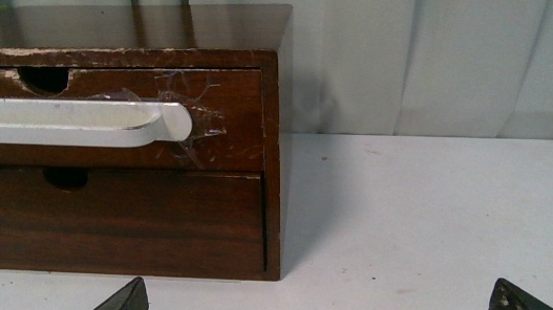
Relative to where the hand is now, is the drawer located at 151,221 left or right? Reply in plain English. Pretty sure it's left.
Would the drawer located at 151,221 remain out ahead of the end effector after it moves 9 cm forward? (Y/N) Y
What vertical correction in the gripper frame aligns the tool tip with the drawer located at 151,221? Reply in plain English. You'd move 12.9 cm down.
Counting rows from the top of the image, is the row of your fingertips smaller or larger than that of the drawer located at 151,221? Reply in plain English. The row number is larger for the fingertips.
